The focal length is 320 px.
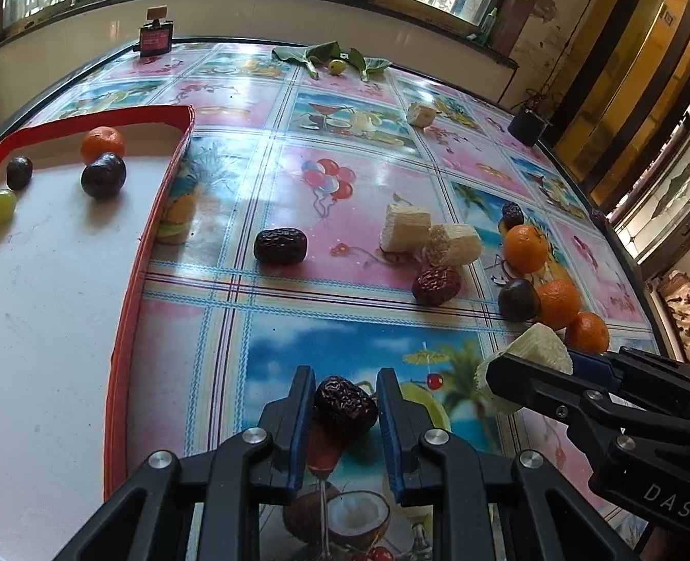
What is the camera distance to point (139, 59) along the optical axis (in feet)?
1.068

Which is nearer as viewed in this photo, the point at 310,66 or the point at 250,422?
the point at 250,422

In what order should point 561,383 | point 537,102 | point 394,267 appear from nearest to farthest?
point 561,383 → point 394,267 → point 537,102

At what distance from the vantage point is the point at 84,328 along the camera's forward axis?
0.105 m

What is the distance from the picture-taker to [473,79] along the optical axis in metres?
1.075

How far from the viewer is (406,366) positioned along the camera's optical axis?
0.467 feet

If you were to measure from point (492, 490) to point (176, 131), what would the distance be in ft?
0.865

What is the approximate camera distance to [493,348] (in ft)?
0.536

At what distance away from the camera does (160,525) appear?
0.042m

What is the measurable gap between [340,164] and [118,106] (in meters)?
0.247

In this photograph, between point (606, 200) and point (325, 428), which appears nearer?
point (325, 428)

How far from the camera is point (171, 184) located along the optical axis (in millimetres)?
173

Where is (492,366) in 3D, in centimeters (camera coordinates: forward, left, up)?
(11.8, -6.1, -3.5)

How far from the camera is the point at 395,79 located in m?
0.432

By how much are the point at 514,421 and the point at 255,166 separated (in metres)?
0.223

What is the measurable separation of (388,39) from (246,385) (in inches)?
50.57

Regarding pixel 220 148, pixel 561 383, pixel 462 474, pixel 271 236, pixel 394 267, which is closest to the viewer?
pixel 462 474

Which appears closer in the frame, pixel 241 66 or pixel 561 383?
pixel 561 383

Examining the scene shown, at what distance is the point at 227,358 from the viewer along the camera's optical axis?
12.2 cm

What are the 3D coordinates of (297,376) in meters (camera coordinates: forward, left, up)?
(0.109, 0.017, -0.034)

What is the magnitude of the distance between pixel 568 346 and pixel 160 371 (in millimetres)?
234

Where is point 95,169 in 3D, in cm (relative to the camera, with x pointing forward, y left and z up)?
(13.1, 14.2, 6.5)

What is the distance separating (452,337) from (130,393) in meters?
0.156
